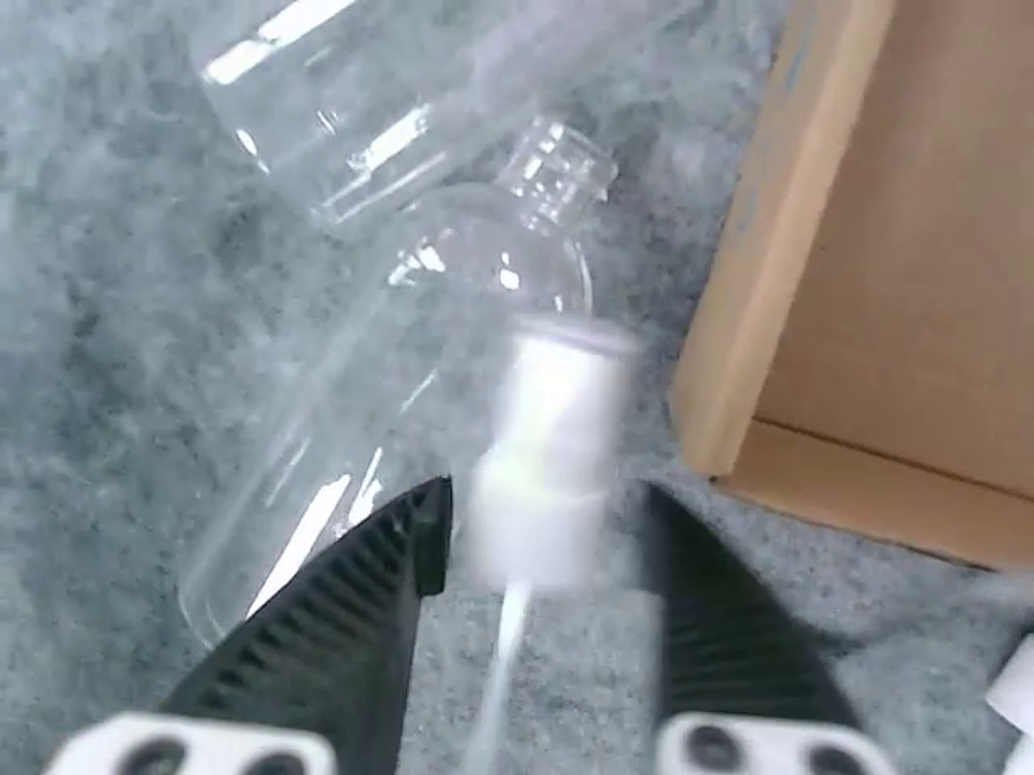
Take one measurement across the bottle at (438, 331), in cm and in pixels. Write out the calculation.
Real span ≈ 14.7 cm
Edge pixels: (206, 640), (584, 138)
Span in pixels = √((584 - 206)² + (640 - 138)²) = 628 px
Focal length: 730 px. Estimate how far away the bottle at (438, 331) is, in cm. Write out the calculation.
Depth = focal length · real span / span in pixels = 730 · 14.7 / 628 = 17.1 cm
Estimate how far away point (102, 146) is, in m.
0.16
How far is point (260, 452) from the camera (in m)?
0.17
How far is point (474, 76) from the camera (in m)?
0.15
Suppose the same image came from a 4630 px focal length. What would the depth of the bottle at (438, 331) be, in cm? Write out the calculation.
Depth = focal length · real span / span in pixels = 4630 · 14.7 / 628 = 108.4 cm
